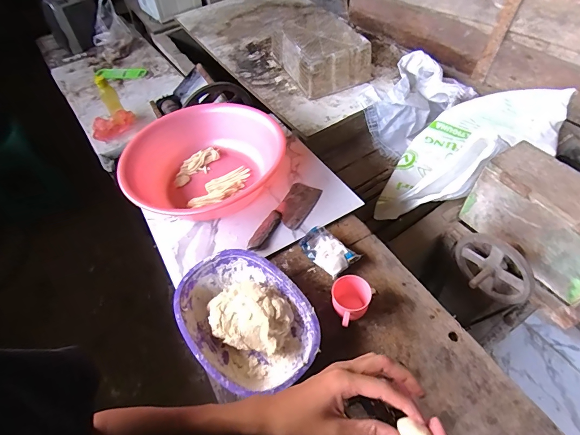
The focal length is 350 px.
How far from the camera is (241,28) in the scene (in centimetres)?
208.1

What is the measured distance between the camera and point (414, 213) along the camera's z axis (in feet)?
4.253

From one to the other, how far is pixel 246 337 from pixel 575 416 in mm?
1406

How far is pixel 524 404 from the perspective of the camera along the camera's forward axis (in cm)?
60.8

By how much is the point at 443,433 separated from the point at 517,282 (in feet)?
2.299

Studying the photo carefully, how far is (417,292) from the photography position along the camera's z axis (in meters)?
0.750

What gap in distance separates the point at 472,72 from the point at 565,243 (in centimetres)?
108.1

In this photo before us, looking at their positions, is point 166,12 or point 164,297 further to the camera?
point 166,12

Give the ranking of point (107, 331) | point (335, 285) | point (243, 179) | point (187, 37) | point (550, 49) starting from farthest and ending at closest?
point (187, 37)
point (107, 331)
point (550, 49)
point (243, 179)
point (335, 285)

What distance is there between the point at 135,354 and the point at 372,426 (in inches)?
61.28

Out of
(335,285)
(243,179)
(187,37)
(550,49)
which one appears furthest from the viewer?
(187,37)

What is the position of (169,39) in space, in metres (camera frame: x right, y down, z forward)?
(-0.742, -1.095, 2.175)

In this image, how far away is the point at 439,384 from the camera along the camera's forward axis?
2.074 ft

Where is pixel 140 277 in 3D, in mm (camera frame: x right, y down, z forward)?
(-719, 287, 1692)

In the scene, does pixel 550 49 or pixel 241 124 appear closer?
pixel 241 124

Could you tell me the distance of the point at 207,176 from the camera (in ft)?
3.254

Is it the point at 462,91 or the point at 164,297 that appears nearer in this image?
the point at 462,91

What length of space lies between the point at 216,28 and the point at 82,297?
1604 millimetres

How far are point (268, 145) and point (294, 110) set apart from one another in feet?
1.898

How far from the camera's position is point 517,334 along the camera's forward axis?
1.463 meters

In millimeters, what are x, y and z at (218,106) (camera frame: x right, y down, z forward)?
(-205, -319, 1014)

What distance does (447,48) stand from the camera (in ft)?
5.571

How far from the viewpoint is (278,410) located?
33.9 centimetres
